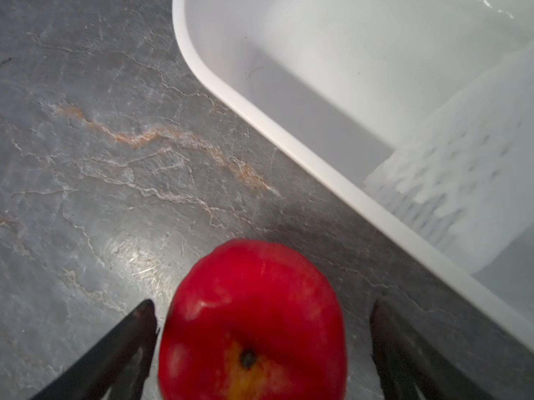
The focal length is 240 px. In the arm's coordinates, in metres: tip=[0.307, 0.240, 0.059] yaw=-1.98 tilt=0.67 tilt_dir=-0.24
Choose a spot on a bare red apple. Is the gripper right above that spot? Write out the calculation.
Bare red apple: pixel (250, 323)
Where the gripper would land: (261, 315)
Gap right in the picture ~ -0.001 m
Gap up in the picture ~ 0.003 m
Picture right, in the arm's axes = (cos(yaw), sin(yaw)) = (cos(-1.98), sin(-1.98)) = (-0.398, -0.917)
Picture up, in the arm's axes = (-sin(yaw), cos(yaw)) = (0.917, -0.398)
Move = gap right * picture right + gap up * picture up = -0.001 * (-0.398, -0.917) + 0.003 * (0.917, -0.398) = (0.003, 0.000) m
Goal = tip + move = (0.307, 0.240) + (0.003, 0.000) = (0.310, 0.240) m
Length of the move = sqrt(0.003**2 + 0.000**2) = 0.003 m
Lined up (within 0.02 m)? 0.003 < 0.02, so yes
